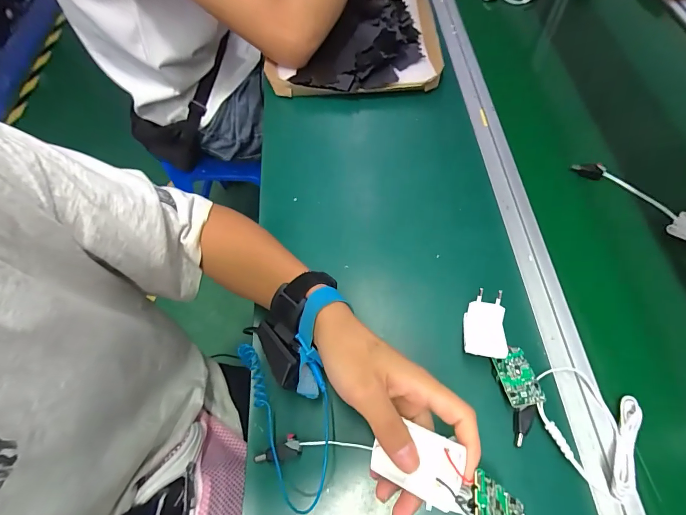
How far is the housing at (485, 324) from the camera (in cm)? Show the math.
Edge pixels: (482, 288), (486, 357)
True size ~ 6.7 cm
Size in pixels = sqrt((486 - 482)**2 + (357 - 288)**2) = 69 px
Focal length ~ 350 px
Depth = focal length * true size / size in pixels = 350 * 6.7 / 69 = 34.0 cm
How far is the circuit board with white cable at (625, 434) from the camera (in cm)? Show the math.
Edge pixels: (492, 360), (635, 480)
True size ~ 17.2 cm
Size in pixels = sqrt((635 - 492)**2 + (480 - 360)**2) = 187 px
Depth = focal length * true size / size in pixels = 350 * 17.2 / 187 = 32.2 cm
